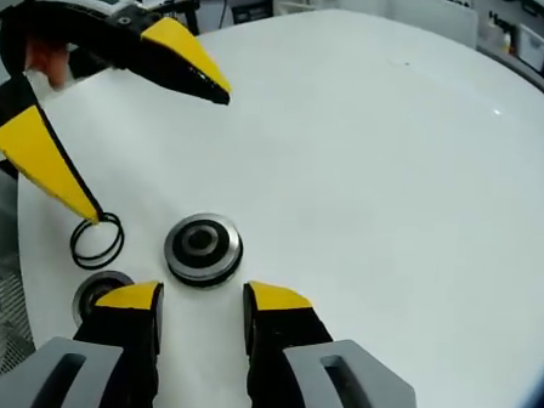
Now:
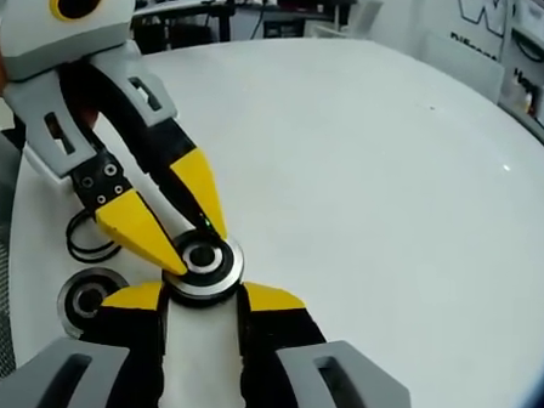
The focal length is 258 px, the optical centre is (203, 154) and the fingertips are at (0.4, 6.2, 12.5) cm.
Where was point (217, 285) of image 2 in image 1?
[216, 265]
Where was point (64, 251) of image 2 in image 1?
[71, 264]
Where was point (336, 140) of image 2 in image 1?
[314, 111]
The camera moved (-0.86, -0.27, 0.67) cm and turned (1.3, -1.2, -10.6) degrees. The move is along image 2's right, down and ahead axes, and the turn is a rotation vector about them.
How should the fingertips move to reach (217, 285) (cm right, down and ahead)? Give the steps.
Same point in image 1: (216, 265)
Lens distortion: too large to triangulate
Estimated depth ~ 10.8 cm
Right of the camera ~ 0.6 cm
Down from the camera ~ 6.0 cm
From the fingertips = (right, down, depth) - fingertips = (0.6, 6.0, 10.8) - (0.4, 6.2, 12.5) = (0.2, -0.2, -1.7) cm
Between the fingers? yes
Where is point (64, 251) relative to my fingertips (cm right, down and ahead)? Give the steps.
Same point in image 1: (71, 264)
Lens distortion: too large to triangulate
Estimated depth ~ 14.0 cm
Right of the camera ~ -8.9 cm
Down from the camera ~ 6.2 cm
From the fingertips = (right, down, depth) - fingertips = (-8.9, 6.2, 14.0) - (0.4, 6.2, 12.5) = (-9.3, 0.0, 1.5) cm
Between the fingers? no
